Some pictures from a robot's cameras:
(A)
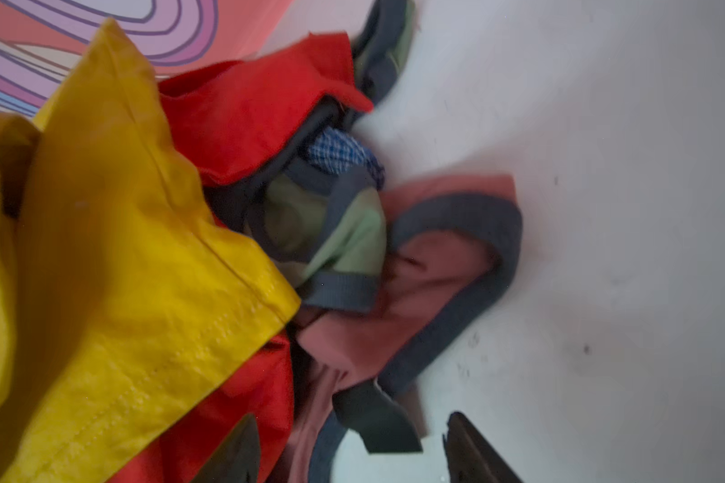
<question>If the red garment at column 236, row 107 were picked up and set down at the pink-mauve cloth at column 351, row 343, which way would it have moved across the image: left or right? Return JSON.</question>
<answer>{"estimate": "right"}</answer>
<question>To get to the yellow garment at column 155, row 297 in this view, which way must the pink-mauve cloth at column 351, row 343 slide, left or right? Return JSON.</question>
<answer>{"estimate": "left"}</answer>
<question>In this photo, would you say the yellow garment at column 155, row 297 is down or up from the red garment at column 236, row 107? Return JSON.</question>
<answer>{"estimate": "down"}</answer>
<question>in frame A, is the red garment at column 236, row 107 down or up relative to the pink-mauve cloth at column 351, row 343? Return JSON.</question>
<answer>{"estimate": "up"}</answer>
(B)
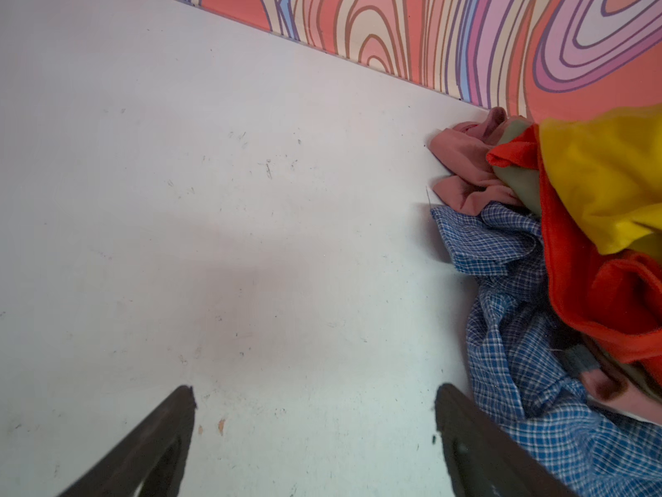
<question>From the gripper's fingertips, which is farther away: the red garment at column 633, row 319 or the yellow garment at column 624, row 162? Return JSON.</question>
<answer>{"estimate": "yellow garment"}</answer>
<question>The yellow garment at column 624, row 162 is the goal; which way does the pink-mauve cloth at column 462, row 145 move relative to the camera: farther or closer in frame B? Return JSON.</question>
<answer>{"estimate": "closer"}</answer>
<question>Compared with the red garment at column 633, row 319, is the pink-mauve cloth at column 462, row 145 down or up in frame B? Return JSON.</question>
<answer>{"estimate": "up"}</answer>
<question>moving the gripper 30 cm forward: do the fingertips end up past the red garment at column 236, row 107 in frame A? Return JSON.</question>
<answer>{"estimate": true}</answer>
